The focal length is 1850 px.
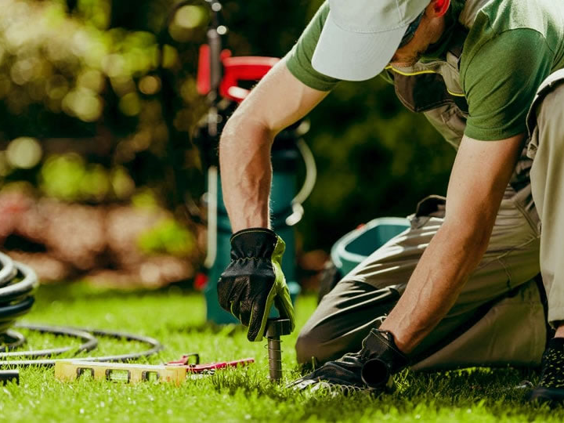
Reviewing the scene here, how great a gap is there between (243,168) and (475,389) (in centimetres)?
104

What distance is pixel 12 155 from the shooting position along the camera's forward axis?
48.1 feet

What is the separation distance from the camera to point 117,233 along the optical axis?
14.5 m

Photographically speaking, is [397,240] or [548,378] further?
[397,240]

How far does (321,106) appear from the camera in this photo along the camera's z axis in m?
12.6

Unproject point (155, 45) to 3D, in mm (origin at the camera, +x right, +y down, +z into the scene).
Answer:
(-943, -1241, 13786)

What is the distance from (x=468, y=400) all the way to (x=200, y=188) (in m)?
9.15

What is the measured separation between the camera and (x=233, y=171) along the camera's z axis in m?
5.87

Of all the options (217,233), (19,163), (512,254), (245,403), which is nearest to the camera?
(245,403)

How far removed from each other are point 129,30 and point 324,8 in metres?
8.42

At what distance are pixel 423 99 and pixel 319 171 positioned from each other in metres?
6.56

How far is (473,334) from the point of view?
6299 mm

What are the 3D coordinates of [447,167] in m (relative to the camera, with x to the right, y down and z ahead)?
(1.09, -0.29, 12.17)

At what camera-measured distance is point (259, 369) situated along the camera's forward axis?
5926 millimetres

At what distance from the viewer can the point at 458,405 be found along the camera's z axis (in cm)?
469

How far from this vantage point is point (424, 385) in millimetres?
5509

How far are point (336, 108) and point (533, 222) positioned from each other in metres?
6.44

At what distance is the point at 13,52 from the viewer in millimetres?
14070

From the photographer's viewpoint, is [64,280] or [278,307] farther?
[64,280]

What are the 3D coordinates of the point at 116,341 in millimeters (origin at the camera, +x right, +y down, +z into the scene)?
(-692, 541, 7720)

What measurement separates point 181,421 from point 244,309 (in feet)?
3.26

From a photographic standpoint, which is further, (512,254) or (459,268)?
(512,254)

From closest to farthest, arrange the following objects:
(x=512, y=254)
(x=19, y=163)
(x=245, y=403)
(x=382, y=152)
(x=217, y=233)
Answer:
(x=245, y=403), (x=512, y=254), (x=217, y=233), (x=382, y=152), (x=19, y=163)
